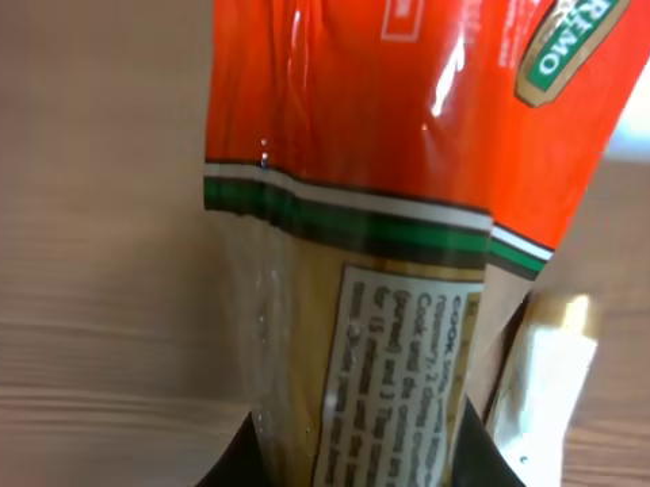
[request] how far away is point (67, 426) from the camera in this shot
[m] No need to be exact.
[reply] About 0.30 m.
[request] how far away is point (221, 268) from the camera in this shot
[m] No need to be exact.
[reply] About 0.32 m.
[request] how far away is point (39, 436) from the camera in this shot
[m] No need to be exact.
[reply] About 0.30 m.
